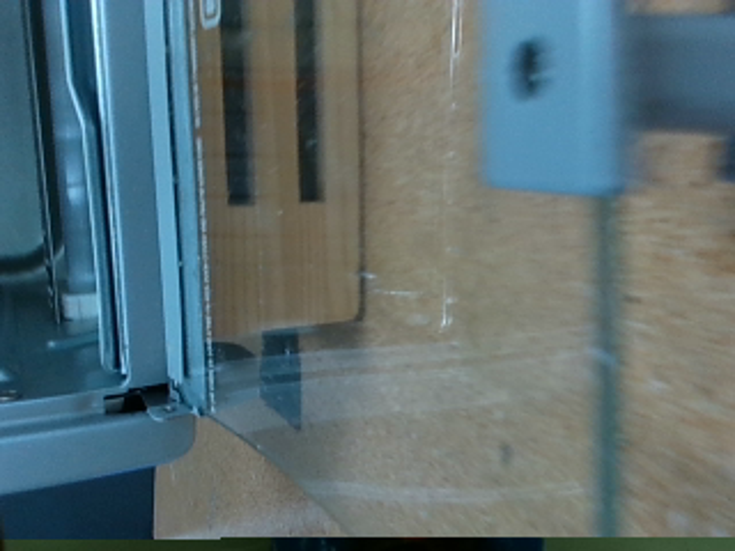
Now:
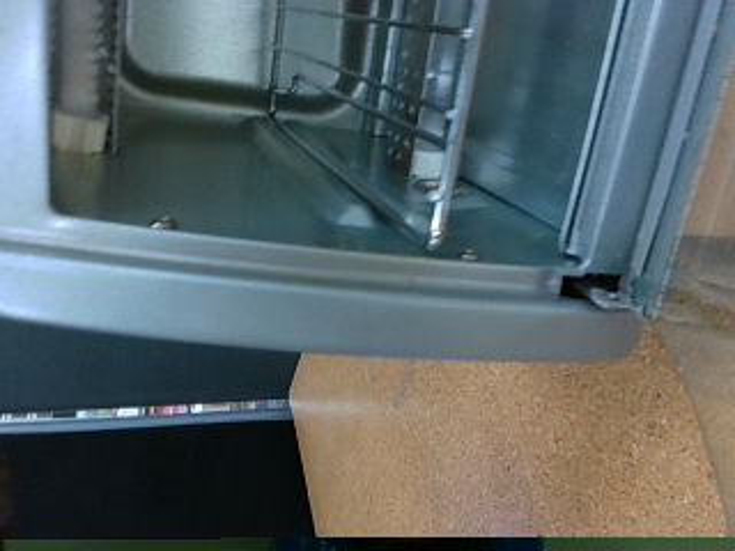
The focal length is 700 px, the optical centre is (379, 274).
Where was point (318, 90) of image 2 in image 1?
[25, 250]
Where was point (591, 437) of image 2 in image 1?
[305, 522]
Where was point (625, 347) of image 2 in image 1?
[182, 445]
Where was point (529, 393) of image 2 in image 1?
[271, 491]
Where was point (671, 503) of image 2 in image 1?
out of view
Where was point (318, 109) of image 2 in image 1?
[31, 266]
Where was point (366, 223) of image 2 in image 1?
out of view
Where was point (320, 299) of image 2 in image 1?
out of view
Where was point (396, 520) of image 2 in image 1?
out of view
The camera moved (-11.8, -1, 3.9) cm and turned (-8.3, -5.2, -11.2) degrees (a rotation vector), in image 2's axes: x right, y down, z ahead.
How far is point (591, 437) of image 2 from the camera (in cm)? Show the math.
In image 1: (305, 522)
Lens distortion: small
Corrected for the turn = (305, 522) rotated by (8.3, 5.2, 11.2) degrees = (335, 400)
Disparity in x = 335 - 591 = -256 px
Pixels from centre = 335 - 379 = -44 px
Depth = (focal length * move right - pixels from centre * move ahead) / disparity = (700 * (-11.8) - (-44) * 3.9) / (-256) = (-8260 - (-171.6)) / (-256) = -8088.4 / (-256) = 31.6 cm
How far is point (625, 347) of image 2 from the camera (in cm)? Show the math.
In image 1: (182, 445)
Lens distortion: small
Corrected for the turn = (182, 445) rotated by (8.3, 5.2, 11.2) degrees = (234, 305)
Disparity in x = 234 - 625 = -391 px
Pixels from centre = 234 - 379 = -145 px
Depth = (focal length * move right - pixels from centre * move ahead) / disparity = (700 * (-11.8) - (-145) * 3.9) / (-391) = (-8260 - (-565.5)) / (-391) = -7694.5 / (-391) = 19.7 cm
